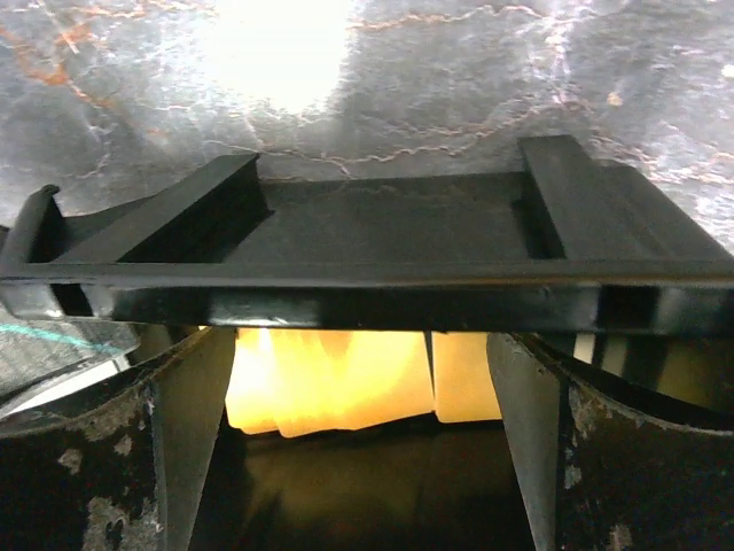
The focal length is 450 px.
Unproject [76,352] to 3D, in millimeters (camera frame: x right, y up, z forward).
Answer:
(-81, -21, 125)

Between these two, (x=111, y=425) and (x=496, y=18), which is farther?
(x=496, y=18)

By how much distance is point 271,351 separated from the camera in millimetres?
158

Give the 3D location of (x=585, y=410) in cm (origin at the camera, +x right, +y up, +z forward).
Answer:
(4.2, -2.5, 8.5)

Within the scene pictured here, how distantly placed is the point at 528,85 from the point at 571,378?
77 mm

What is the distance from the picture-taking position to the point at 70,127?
0.495 feet

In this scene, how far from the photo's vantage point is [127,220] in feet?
0.332

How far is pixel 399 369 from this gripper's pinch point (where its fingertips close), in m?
0.023

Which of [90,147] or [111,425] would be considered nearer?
[111,425]

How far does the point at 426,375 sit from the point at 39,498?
121 millimetres

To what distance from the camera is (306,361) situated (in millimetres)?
160

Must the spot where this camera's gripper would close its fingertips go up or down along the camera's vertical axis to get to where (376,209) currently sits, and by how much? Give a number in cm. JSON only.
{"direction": "up", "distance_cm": 3.6}

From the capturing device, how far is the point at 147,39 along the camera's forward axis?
131 mm

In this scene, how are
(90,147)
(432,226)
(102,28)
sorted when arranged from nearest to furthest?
(432,226) → (102,28) → (90,147)

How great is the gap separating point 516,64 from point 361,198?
54 mm

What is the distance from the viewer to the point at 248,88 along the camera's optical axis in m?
0.133

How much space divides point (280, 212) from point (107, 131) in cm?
7.4

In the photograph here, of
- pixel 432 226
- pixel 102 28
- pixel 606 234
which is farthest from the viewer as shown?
pixel 102 28

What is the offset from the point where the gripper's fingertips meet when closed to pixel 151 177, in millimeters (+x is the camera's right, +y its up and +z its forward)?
(-72, 52, 6)

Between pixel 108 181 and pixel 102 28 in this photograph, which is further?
pixel 108 181

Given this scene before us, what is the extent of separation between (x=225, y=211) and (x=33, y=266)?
0.049 meters

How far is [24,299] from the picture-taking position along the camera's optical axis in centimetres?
8.1

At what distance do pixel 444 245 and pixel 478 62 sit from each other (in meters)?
0.055

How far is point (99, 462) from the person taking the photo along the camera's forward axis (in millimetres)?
73

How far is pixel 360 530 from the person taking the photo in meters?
0.156

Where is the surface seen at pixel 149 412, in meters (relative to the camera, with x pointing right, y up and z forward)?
(-0.044, -0.027, 0.090)

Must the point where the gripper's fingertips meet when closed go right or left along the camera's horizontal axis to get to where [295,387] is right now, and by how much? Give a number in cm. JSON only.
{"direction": "left", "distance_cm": 2.3}
